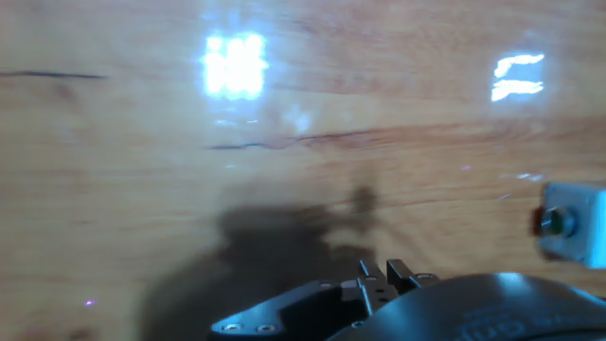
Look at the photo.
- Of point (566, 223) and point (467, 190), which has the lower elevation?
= point (467, 190)
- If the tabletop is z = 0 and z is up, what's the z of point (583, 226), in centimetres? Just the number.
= 5.7
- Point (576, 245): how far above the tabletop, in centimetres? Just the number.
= 5.1
